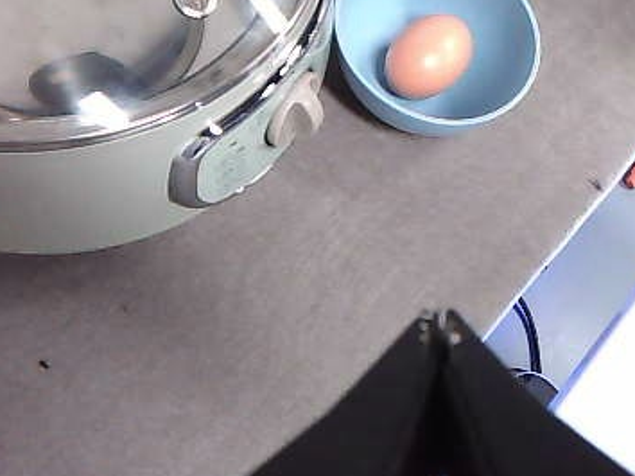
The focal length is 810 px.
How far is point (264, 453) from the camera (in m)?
0.400
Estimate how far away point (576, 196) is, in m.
0.498
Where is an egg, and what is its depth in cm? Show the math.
Position in the image: (431, 54)
Edges: (401, 32), (456, 81)
Size in pixels = √((456 - 401)² + (81 - 32)²) = 74 px
Real size ≈ 4.3 cm
Depth = focal length · real size / size in pixels = 810 · 4.3 / 74 = 47.1 cm
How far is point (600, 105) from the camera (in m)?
0.530
